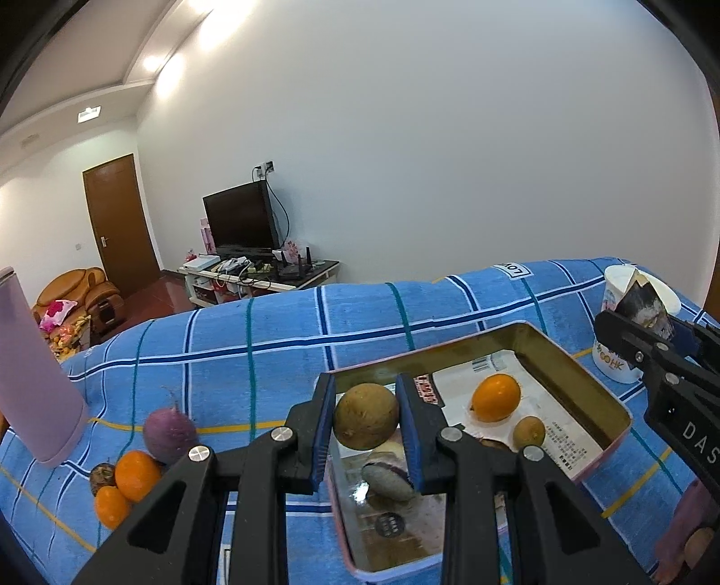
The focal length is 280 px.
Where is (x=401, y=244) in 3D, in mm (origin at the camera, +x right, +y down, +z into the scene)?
(192, -324, 1327)

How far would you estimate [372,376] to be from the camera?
0.22 meters

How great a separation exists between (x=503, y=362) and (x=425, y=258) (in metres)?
1.11

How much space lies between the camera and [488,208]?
1022 millimetres

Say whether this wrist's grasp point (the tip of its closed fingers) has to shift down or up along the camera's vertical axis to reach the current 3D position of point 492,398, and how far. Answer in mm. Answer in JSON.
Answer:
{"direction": "down", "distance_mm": 32}

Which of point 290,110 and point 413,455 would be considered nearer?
point 413,455

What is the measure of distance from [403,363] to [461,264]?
3.631 ft

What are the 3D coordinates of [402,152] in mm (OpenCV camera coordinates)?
(177, -711, 1093)

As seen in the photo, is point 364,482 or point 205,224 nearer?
point 364,482

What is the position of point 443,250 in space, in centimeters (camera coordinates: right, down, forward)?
(37.4, -27.8, 122.6)

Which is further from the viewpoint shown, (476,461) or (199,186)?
(199,186)

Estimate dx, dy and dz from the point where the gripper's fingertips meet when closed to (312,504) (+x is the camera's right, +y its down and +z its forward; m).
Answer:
(-0.034, 0.097, 0.022)

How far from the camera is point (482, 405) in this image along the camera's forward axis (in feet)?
0.62

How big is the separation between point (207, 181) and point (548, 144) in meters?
2.42

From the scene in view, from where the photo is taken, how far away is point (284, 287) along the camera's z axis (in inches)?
52.80

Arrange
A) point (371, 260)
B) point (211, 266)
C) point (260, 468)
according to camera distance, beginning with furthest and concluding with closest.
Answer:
point (211, 266) > point (371, 260) > point (260, 468)

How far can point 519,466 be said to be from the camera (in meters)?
0.06

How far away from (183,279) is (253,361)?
3636 mm

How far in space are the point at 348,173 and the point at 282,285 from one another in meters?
0.66

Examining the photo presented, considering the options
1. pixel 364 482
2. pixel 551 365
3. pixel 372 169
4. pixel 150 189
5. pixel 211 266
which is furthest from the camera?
pixel 150 189

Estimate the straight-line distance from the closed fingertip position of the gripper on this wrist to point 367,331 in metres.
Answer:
0.13

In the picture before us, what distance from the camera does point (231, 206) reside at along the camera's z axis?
5.427 feet

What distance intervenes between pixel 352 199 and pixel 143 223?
372.4cm

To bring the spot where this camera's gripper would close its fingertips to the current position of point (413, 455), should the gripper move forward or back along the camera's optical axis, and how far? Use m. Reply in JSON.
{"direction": "back", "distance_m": 0.053}

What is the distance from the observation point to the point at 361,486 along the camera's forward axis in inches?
6.39

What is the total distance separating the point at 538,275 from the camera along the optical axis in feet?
0.93

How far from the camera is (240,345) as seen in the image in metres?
0.26
